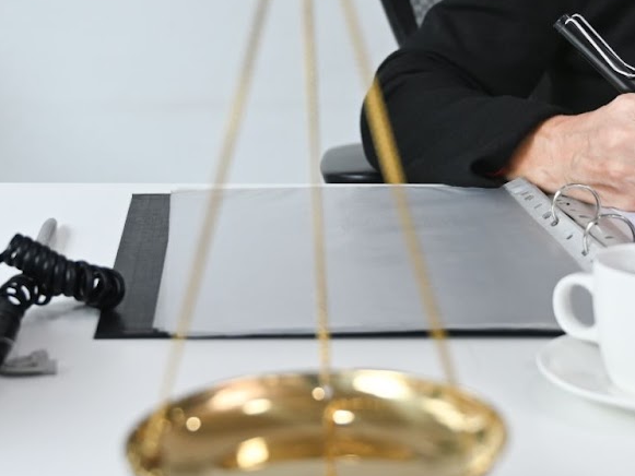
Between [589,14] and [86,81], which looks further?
[86,81]

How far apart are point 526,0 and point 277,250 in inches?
25.6

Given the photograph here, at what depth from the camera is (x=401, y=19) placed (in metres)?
1.76

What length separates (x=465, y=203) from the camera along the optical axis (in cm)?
110

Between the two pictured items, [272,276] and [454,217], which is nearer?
[272,276]

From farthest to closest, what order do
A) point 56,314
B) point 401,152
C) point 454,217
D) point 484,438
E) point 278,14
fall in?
point 278,14 > point 401,152 > point 454,217 > point 56,314 > point 484,438

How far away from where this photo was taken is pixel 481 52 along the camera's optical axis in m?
1.47

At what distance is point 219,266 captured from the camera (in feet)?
3.00

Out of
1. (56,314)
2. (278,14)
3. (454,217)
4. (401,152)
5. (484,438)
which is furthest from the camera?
(278,14)

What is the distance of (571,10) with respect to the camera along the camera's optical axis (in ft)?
4.99

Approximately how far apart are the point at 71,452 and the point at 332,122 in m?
2.22

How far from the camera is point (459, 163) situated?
1.17 metres

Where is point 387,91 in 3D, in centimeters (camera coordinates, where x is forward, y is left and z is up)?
(140, -7, 15)

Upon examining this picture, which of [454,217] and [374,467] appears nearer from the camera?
[374,467]

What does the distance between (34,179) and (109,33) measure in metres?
0.33

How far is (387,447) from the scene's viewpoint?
46cm

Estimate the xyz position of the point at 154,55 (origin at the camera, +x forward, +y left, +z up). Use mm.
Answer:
(2748, 315, 357)

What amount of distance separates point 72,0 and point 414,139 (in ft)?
5.26

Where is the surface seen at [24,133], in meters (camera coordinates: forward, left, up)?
(2.78, 0.57, 0.20)

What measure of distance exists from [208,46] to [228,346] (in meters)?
2.04

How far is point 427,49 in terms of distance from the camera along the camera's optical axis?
1.45 meters

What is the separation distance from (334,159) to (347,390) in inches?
45.4

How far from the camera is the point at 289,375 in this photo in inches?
19.6
